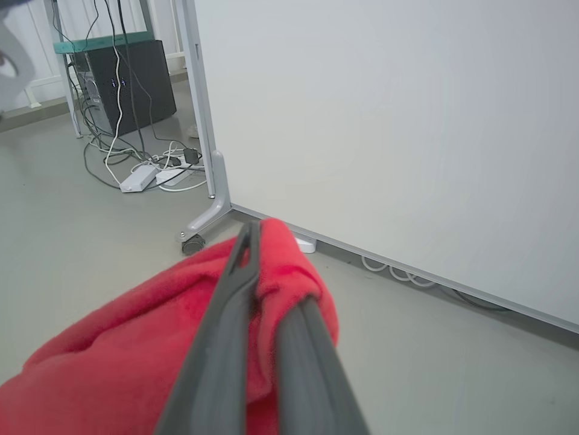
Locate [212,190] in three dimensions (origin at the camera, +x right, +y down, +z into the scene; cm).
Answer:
(-27.8, -9.9, 104.4)

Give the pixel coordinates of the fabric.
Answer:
(134, 363)

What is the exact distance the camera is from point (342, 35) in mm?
500

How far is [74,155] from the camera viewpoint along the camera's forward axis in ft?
4.623

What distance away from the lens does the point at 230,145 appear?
763mm

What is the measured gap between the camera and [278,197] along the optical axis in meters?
0.764

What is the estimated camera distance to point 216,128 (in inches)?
29.92

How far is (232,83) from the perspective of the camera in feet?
2.178

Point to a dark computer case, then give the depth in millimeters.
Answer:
(131, 84), 1482 millimeters

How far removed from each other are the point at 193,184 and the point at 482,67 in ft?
3.210

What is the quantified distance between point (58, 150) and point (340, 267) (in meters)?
1.628

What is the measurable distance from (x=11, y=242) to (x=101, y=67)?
972mm

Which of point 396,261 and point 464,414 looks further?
point 396,261

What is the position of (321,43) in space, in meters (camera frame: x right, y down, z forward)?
(0.056, -0.308, 0.525)

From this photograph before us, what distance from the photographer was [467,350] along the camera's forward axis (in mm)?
588

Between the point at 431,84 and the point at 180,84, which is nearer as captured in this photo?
the point at 431,84

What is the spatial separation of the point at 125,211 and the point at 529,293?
3.634ft

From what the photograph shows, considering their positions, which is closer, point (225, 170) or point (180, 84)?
point (225, 170)

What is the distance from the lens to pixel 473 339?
608 mm
